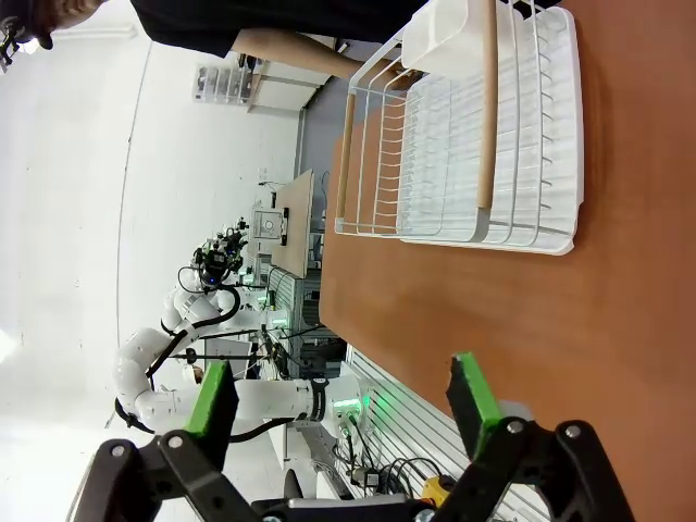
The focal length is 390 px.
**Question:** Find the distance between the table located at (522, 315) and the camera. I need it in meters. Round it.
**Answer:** 0.47 meters

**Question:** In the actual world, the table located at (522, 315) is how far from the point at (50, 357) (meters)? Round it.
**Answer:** 6.30 meters

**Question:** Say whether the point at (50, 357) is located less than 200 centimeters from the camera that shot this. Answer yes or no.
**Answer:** no

